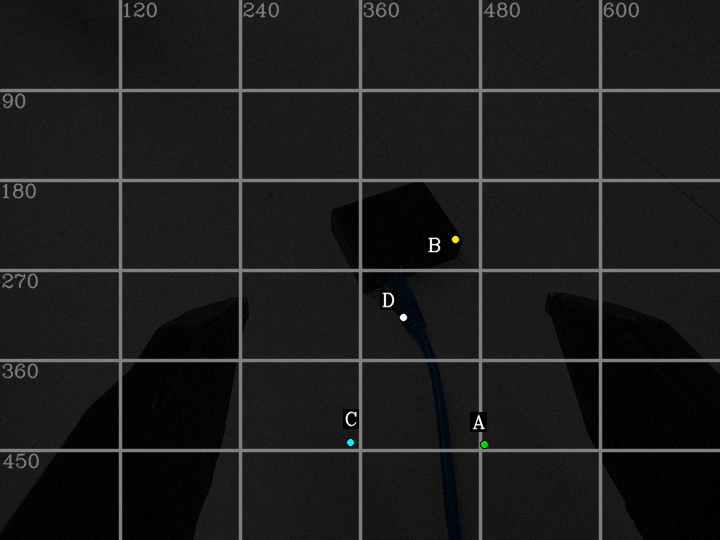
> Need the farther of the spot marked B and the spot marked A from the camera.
The spot marked B
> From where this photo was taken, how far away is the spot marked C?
Approx. 179 mm
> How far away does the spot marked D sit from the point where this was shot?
Approx. 210 mm
